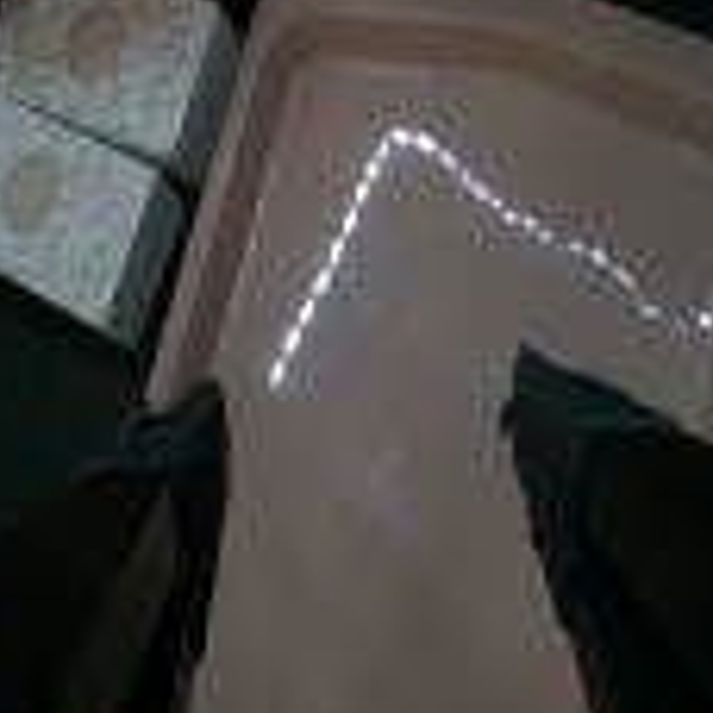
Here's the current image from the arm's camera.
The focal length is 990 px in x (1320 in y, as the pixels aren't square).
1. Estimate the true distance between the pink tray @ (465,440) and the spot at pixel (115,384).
Roughly 10.2cm in a straight line.
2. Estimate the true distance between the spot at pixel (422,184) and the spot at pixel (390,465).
Roughly 5.9cm in a straight line.
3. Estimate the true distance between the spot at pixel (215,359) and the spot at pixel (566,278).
Roughly 9.8cm in a straight line.
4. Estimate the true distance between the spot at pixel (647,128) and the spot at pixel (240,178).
Roughly 11.0cm in a straight line.
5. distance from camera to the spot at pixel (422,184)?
It's about 27.2cm away.
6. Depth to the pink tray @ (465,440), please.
25.8cm, roughly.
